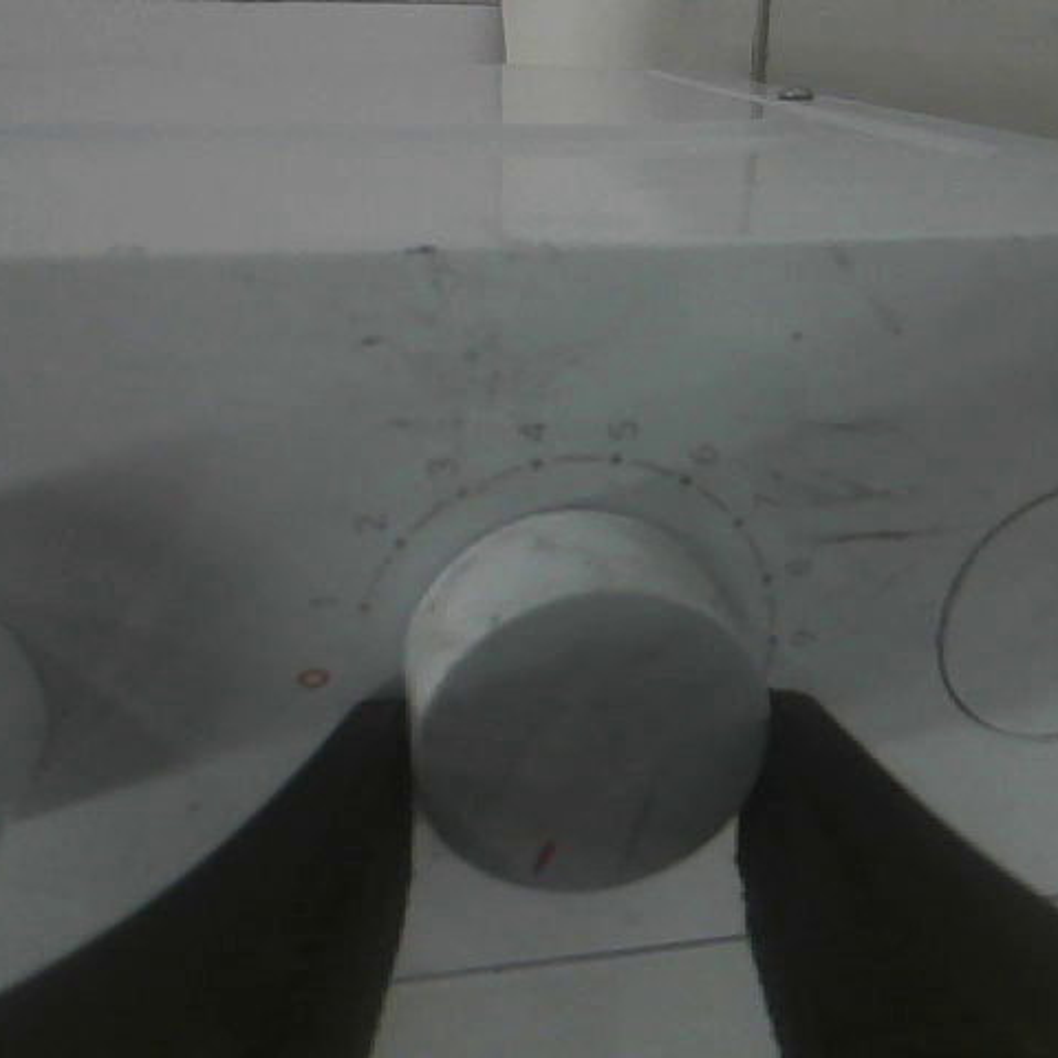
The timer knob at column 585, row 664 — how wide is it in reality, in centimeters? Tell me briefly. Looks like 3.5 cm.
